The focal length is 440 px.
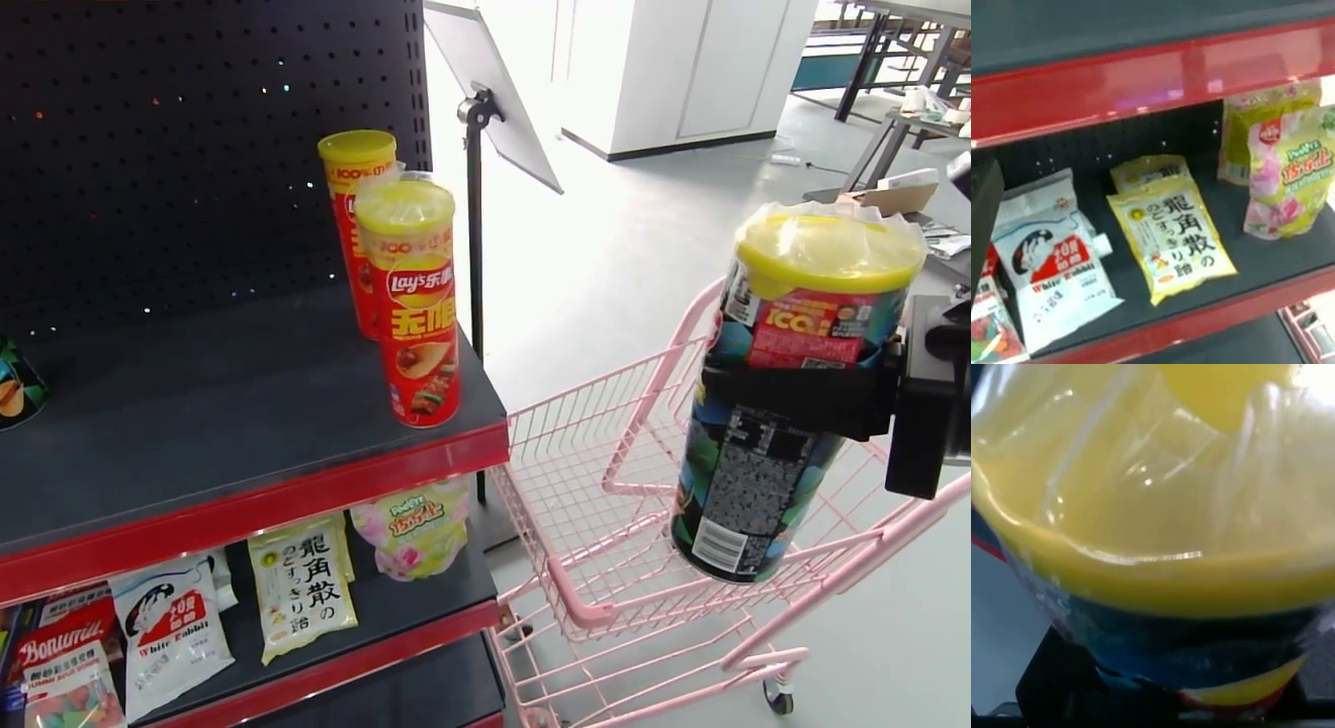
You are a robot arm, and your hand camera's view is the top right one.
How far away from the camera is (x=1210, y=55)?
0.28 m

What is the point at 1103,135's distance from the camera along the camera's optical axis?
691 millimetres

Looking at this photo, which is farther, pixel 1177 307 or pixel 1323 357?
pixel 1323 357

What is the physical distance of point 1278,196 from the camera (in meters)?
0.60

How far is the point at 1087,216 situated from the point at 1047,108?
0.43 metres

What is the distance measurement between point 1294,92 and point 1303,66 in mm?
385

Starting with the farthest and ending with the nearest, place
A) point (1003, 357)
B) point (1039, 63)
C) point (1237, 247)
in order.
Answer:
1. point (1237, 247)
2. point (1003, 357)
3. point (1039, 63)

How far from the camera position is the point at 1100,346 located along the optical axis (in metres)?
0.55

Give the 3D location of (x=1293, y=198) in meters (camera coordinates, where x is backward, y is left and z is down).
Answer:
(-0.614, -0.194, 0.023)

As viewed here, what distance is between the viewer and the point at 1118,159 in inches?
29.03

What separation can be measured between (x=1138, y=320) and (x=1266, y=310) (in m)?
0.19

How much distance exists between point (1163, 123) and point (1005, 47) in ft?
1.57

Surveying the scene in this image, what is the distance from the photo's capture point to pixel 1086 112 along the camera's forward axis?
266 mm

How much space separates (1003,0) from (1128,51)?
4.07 inches

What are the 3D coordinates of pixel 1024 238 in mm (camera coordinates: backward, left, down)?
(-591, 175, 77)

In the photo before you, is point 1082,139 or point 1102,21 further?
point 1082,139

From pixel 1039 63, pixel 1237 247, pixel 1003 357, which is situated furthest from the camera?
pixel 1237 247

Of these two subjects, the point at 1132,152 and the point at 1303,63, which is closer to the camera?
the point at 1303,63

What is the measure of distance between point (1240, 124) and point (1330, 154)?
5.16 inches

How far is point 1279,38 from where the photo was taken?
287 millimetres

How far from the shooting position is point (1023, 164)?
67.3cm

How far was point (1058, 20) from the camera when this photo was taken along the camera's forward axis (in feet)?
0.90

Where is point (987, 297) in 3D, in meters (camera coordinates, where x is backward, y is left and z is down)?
(-0.538, 0.207, 0.145)
